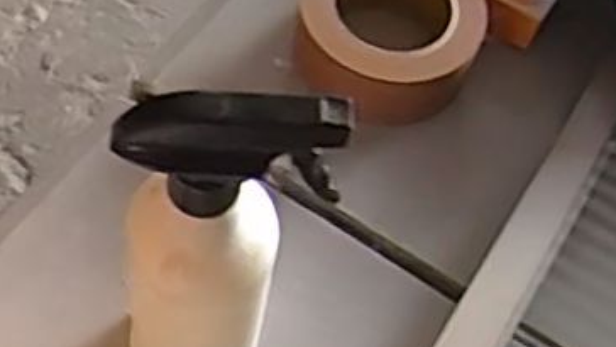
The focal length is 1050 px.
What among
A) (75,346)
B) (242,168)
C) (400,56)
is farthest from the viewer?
(400,56)

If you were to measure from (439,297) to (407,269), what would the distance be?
27 mm

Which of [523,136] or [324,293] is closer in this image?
[324,293]

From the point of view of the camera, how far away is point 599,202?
617mm

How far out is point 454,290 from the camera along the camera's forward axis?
61.6 centimetres

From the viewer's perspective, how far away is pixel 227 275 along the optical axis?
1.460 ft

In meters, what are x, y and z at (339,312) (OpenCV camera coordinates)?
(0.017, 0.077, 0.597)

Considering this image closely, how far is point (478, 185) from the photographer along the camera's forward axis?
0.653 metres

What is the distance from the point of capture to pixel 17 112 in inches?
57.93

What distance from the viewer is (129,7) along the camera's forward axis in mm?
1599

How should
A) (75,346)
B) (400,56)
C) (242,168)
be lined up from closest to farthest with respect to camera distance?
1. (242,168)
2. (75,346)
3. (400,56)

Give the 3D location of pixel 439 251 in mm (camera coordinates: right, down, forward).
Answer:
(77, 46, 629)

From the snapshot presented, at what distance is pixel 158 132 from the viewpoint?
388 mm

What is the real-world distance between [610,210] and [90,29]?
109.6 centimetres

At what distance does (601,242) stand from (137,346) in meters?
0.262

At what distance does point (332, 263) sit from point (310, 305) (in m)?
0.033

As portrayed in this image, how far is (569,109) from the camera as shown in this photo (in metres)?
0.689

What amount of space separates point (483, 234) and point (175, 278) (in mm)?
244

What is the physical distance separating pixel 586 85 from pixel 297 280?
9.39 inches

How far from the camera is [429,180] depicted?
2.156 ft

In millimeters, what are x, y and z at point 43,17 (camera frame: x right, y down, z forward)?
(-402, -236, 1569)

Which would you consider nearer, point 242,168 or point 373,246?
point 242,168

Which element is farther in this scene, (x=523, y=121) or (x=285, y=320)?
(x=523, y=121)
